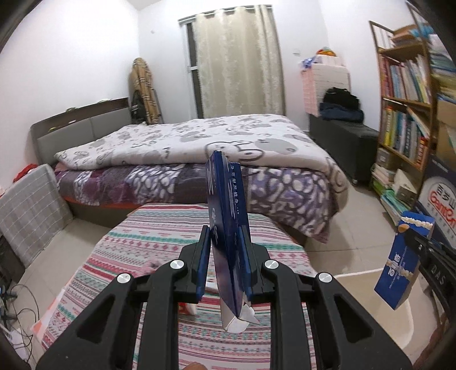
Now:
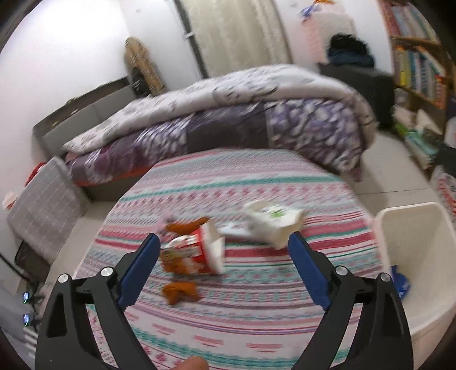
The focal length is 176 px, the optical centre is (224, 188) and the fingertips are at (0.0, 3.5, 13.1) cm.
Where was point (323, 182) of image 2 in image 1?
[286, 250]
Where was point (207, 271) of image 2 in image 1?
[184, 312]
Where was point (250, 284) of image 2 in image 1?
[216, 324]
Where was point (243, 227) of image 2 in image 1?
[215, 282]
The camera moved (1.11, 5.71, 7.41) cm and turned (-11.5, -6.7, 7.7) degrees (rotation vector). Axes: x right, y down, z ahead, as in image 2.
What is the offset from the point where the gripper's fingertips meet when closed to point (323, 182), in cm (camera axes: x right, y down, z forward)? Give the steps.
Match in image 1: (286, 250)
Lens distortion: too large to triangulate
Estimated depth ≈ 30.6 cm
Right of the camera ≈ 19.5 cm
Down from the camera ≈ -1.3 cm
From the fingertips = (right, down, depth) - fingertips = (19.5, -1.3, 30.6) - (0.0, 3.5, 13.1) = (19.5, -4.8, 17.5) cm
Would the fingertips close on that exact spot? no
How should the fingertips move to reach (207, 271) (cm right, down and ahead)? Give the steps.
Match in image 1: (184, 312)
Lens distortion: too large to triangulate
Estimated depth ≈ 22.2 cm
Right of the camera ≈ -2.4 cm
Down from the camera ≈ 11.4 cm
From the fingertips = (right, down, depth) - fingertips = (-2.4, 11.4, 22.2) - (0.0, 3.5, 13.1) = (-2.4, 7.9, 9.1) cm
Would the fingertips close on that exact spot? no
